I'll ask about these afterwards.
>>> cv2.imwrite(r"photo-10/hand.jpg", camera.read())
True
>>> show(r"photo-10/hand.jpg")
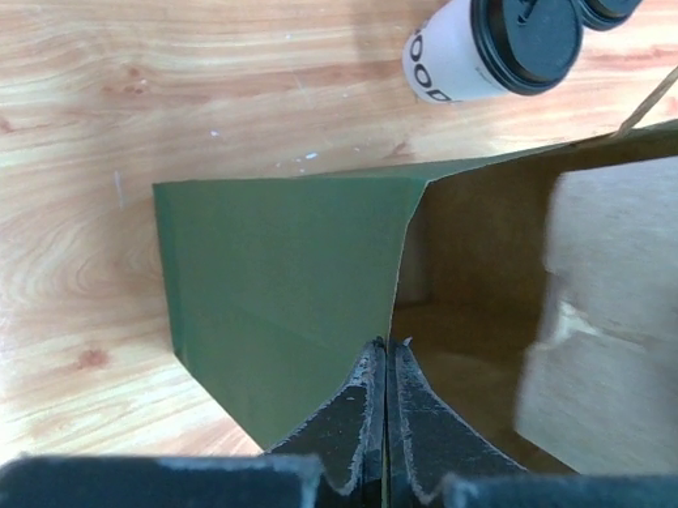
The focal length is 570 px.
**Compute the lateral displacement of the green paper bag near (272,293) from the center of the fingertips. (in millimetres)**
left: 42 mm

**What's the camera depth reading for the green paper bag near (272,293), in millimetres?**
approximately 204 mm

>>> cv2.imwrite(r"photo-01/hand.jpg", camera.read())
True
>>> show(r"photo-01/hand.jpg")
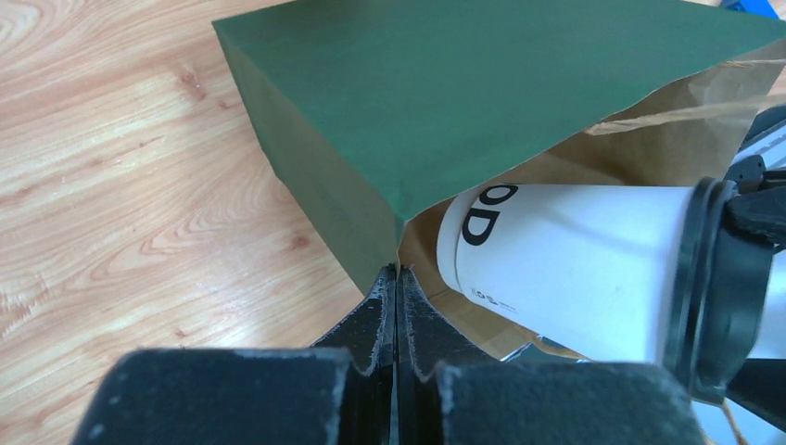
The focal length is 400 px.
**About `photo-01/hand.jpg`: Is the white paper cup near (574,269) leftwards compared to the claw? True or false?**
false

